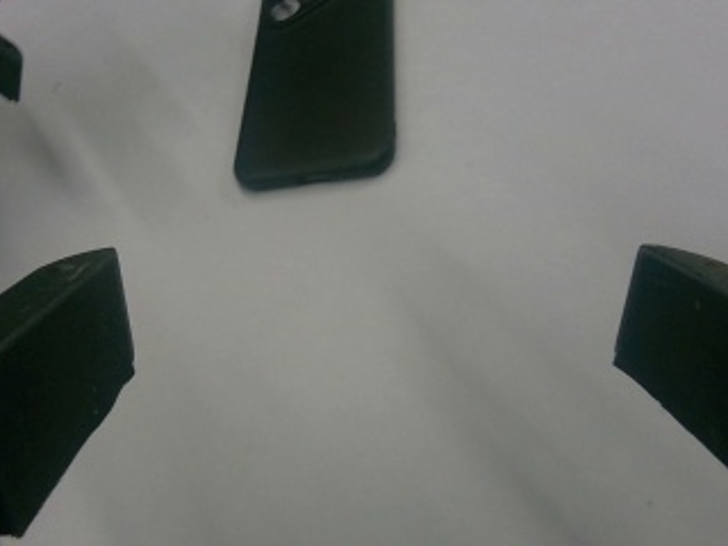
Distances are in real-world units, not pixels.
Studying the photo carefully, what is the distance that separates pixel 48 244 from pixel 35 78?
0.151m

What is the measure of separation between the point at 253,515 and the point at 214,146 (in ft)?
0.584

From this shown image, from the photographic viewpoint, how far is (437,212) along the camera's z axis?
208mm

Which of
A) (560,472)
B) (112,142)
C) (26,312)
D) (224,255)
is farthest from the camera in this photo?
(112,142)

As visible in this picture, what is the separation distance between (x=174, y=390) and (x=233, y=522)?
0.058 metres

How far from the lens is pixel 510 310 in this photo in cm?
18.3

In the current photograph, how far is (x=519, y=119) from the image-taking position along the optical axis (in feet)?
0.722

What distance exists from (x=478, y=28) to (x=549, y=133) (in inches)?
2.99

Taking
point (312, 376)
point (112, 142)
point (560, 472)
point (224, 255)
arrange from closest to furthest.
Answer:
point (560, 472), point (312, 376), point (224, 255), point (112, 142)

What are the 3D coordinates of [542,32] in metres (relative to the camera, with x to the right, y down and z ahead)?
(0.085, -0.115, 0.240)

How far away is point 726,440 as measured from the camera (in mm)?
72

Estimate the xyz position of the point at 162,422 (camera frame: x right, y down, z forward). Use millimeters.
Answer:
(-81, 60, 195)

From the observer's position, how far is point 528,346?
17.6 cm

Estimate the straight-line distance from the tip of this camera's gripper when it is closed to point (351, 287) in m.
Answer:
0.090

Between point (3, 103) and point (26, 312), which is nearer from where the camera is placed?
point (26, 312)

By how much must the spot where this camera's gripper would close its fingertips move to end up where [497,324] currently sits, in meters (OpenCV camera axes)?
(0.045, 0.012, 0.070)

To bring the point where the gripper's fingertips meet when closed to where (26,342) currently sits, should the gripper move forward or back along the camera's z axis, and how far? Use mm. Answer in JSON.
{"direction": "back", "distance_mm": 54}

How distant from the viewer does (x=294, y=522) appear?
6.61 inches

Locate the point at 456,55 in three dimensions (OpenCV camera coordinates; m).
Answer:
(0.045, -0.107, 0.245)

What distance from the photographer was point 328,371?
0.618 ft

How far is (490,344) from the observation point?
179 millimetres

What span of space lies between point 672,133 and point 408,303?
0.125 m

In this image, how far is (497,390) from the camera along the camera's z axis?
0.564 feet

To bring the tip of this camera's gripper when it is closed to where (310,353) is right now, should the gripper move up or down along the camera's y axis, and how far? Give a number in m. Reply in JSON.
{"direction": "down", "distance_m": 0.025}

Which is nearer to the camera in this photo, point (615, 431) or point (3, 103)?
point (615, 431)

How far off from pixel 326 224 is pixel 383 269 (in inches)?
1.40

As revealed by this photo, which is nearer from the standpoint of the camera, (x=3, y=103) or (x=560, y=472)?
(x=560, y=472)
